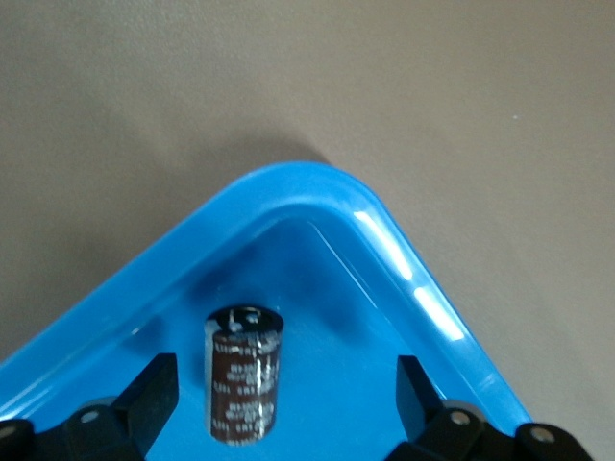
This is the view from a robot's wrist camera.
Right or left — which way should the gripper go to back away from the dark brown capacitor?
Right
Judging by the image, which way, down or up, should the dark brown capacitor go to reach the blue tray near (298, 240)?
Up
